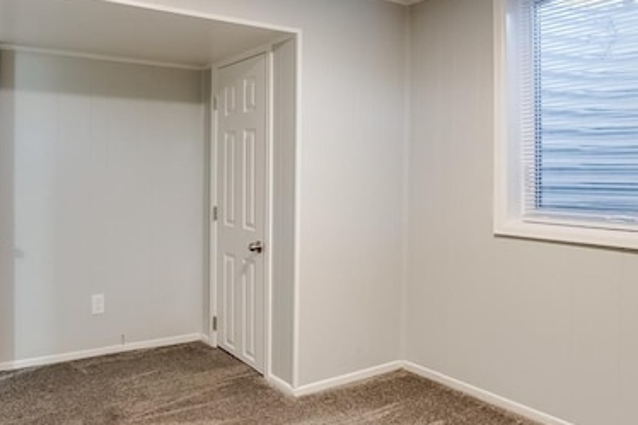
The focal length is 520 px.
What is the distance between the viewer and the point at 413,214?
11.6ft

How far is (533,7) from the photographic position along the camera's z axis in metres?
2.98

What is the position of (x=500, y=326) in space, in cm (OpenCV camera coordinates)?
(99, 63, 311)

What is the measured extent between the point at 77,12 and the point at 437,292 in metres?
2.64

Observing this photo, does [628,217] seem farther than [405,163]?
No

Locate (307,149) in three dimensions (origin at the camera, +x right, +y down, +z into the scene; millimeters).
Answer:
(-76, -374, 3056)

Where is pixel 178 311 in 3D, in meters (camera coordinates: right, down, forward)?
(-1.08, 0.75, 3.91)

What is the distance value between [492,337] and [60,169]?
9.46 feet

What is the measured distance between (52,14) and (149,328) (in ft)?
7.52

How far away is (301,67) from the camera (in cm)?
298

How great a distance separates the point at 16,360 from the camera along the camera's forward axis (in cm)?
322

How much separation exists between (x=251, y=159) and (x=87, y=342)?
5.59 feet

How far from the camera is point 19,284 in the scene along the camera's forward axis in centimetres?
322

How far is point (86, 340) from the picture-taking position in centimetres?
350

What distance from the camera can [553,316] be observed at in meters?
2.89

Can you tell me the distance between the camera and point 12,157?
124 inches

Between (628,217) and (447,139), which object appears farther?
(447,139)

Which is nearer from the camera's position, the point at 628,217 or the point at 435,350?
the point at 628,217

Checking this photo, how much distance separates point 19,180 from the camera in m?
3.17

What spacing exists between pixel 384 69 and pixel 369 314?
1584 millimetres

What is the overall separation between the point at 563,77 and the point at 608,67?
8.6 inches
